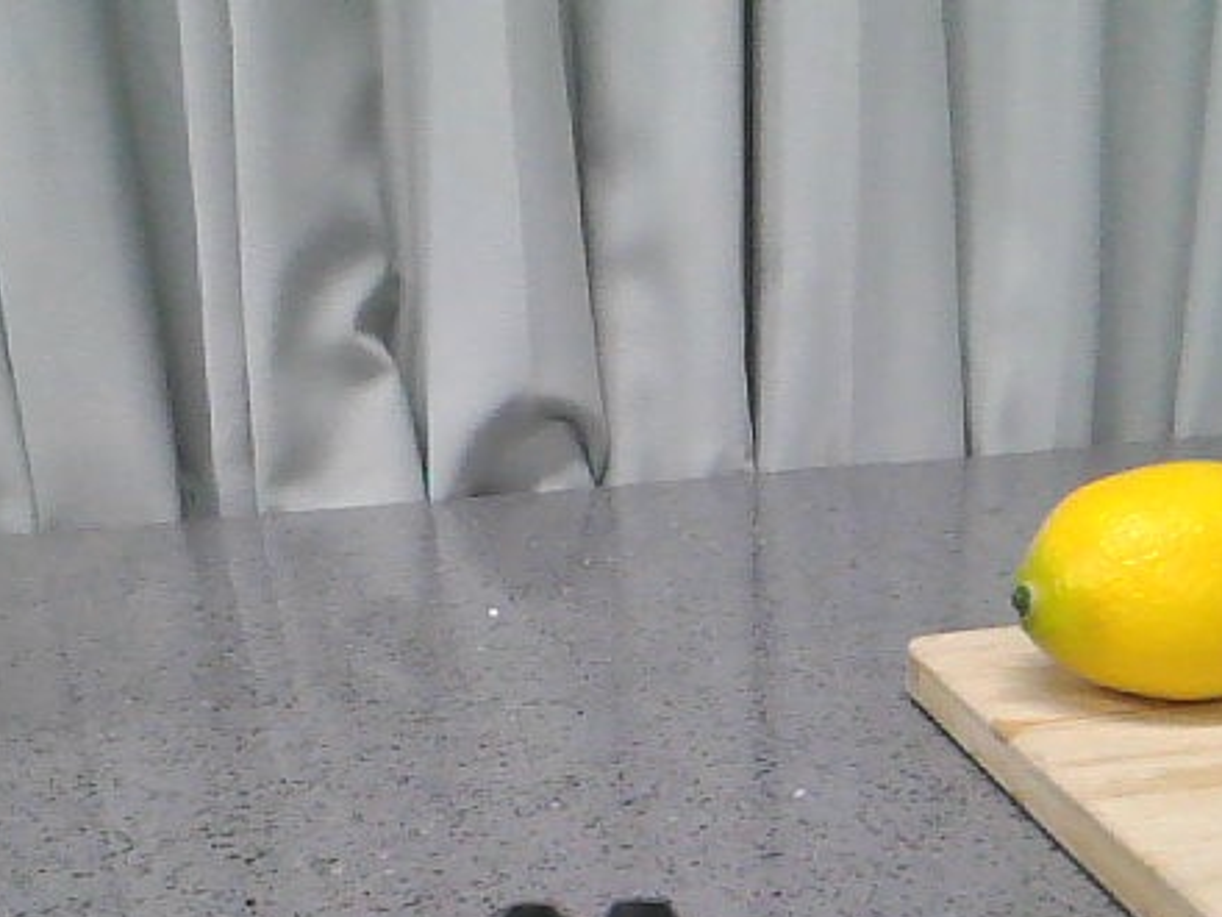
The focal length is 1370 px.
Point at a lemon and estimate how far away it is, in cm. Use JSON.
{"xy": [1178, 582], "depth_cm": 34.2}
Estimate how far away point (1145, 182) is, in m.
0.755
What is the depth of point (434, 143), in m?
0.685
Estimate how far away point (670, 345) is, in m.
0.747
